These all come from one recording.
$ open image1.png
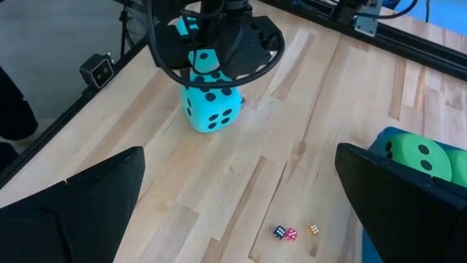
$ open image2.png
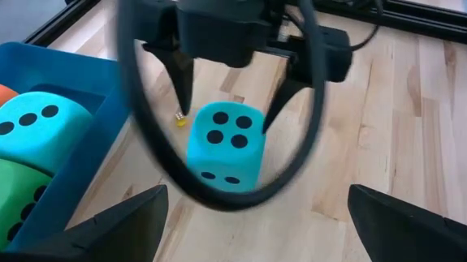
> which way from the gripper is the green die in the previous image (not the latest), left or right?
Right.
